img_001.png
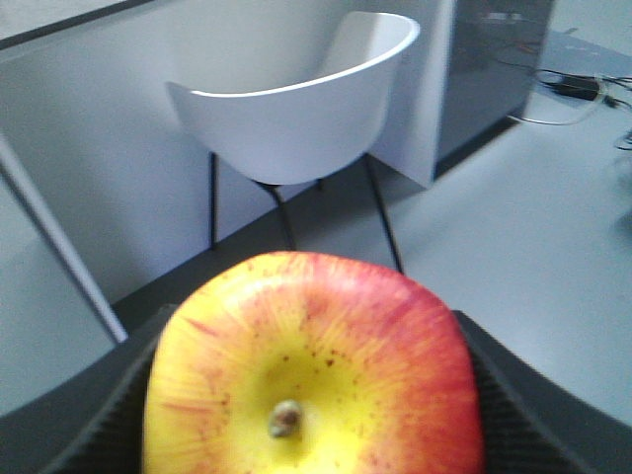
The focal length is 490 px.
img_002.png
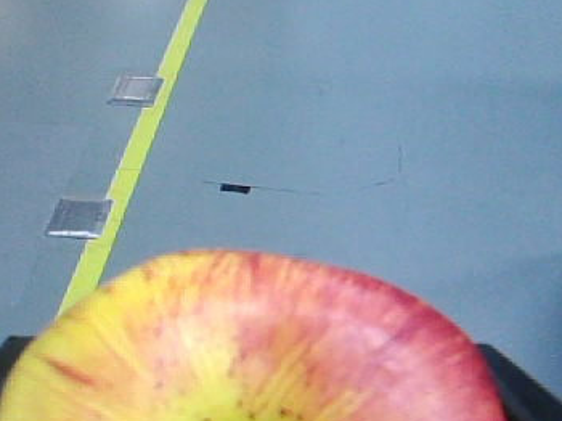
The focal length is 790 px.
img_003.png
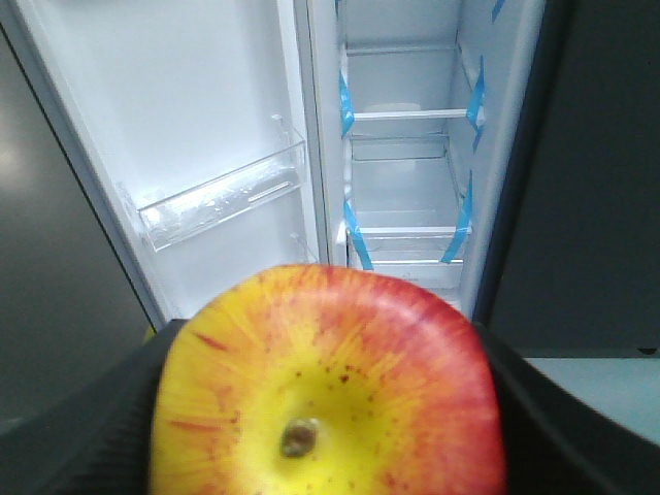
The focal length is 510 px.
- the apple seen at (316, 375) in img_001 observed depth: 9 cm
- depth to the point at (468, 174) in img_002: 174 cm
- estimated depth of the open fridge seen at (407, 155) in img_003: 148 cm
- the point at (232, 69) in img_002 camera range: 204 cm
